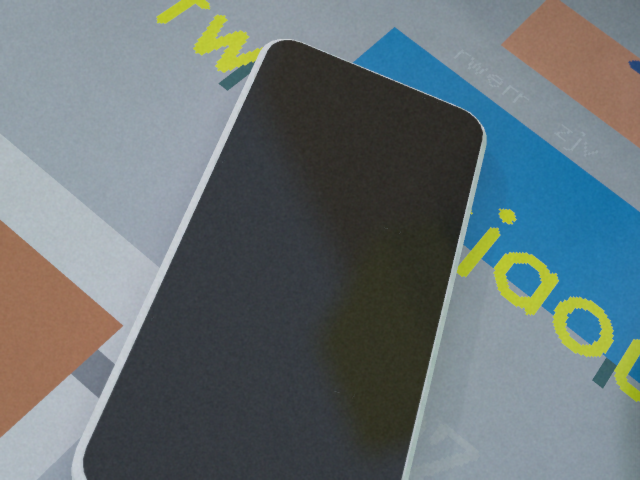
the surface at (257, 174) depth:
25.5 centimetres.
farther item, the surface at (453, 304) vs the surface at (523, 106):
The surface at (523, 106).
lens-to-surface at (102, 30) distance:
27.8 centimetres.
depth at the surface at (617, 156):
30.8 centimetres.
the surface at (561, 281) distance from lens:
27.4 centimetres.
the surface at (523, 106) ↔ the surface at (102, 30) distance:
13.4 centimetres.
